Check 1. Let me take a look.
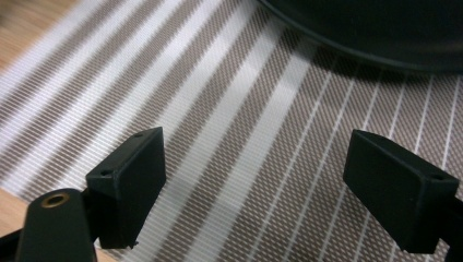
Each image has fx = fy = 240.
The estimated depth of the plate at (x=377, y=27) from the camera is 131 mm.
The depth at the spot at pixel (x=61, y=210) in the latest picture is 55 mm.
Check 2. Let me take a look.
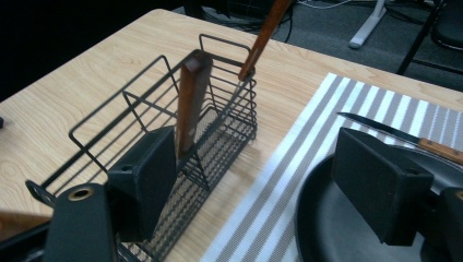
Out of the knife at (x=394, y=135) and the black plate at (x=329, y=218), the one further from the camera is the knife.
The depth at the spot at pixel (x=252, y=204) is 284 mm.
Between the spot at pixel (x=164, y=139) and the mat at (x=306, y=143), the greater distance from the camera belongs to the mat at (x=306, y=143).
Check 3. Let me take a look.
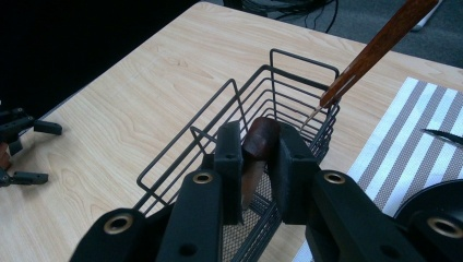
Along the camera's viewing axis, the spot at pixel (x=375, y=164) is 285 mm out.
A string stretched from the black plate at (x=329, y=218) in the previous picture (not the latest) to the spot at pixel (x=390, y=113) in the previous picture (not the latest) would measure 196 mm.
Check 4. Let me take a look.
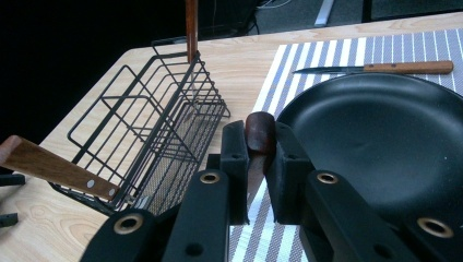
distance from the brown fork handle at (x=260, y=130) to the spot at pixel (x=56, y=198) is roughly 469 mm
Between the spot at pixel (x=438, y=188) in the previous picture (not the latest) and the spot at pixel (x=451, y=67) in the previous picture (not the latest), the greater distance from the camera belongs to the spot at pixel (x=451, y=67) in the previous picture (not the latest).
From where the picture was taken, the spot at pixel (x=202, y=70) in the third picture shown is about 449 mm away.
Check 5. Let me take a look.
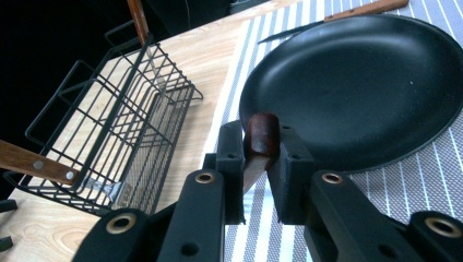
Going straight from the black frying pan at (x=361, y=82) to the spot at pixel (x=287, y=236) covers 176 mm.
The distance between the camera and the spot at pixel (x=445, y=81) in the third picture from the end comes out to 330 mm.
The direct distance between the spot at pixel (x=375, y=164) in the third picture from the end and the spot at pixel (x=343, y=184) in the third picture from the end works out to 261 mm.
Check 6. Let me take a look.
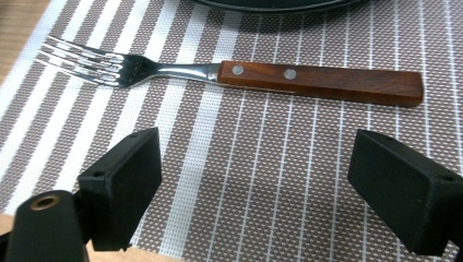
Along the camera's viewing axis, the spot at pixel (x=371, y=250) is 97 mm out.
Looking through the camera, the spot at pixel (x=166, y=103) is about 135 mm away.
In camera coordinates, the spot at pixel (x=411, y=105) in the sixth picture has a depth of 111 mm.
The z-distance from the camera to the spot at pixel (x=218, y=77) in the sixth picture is 125 mm.
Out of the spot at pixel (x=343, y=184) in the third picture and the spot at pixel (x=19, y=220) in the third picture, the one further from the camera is the spot at pixel (x=19, y=220) in the third picture.
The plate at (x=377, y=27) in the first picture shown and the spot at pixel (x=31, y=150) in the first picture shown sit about 191 mm from each other.
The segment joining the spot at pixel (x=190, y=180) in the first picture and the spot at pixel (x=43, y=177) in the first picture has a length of 68 mm.
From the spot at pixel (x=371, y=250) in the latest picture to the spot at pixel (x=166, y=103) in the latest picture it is 121 mm.
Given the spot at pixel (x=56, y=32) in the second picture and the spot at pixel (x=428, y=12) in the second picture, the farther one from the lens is the spot at pixel (x=428, y=12) in the second picture.
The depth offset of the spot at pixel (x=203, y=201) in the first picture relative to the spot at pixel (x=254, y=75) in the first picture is -26 mm.
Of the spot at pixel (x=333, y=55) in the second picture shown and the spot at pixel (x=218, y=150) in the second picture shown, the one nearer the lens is the spot at pixel (x=218, y=150) in the second picture shown.
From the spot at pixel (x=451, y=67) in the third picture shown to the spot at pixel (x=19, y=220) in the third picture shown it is 664 mm.
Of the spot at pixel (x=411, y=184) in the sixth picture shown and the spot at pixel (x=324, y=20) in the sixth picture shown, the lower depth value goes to the spot at pixel (x=411, y=184) in the sixth picture shown.
